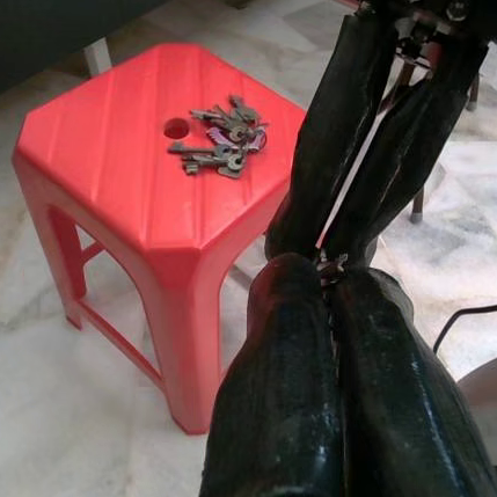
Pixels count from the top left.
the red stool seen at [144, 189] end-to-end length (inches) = 17.4
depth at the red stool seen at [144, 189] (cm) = 45.8
